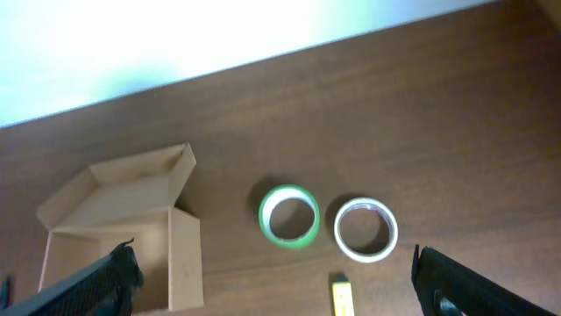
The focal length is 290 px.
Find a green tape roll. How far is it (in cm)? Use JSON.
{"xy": [285, 192], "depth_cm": 44.7}
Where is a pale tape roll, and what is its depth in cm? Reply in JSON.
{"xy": [363, 203], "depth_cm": 43.6}
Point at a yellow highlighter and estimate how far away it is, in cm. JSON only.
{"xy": [342, 290], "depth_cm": 39.9}
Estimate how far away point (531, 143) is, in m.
0.448
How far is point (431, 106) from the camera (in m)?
0.498
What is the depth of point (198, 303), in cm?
41.9
